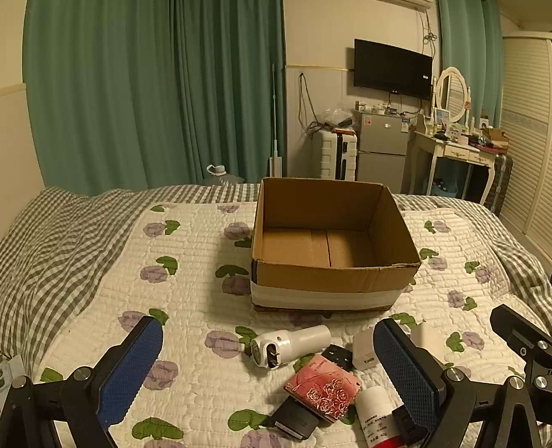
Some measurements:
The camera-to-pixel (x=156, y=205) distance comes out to 0.5 metres.
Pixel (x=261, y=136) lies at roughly 2.2 metres from the camera.
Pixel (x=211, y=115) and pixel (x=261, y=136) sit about 0.5 metres from each other.
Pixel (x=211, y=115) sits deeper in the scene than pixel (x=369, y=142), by 0.4 metres.
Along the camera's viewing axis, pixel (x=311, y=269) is 0.3 metres out.
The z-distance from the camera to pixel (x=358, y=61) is 1.8 metres.
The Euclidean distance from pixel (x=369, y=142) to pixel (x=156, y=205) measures 1.7 metres.
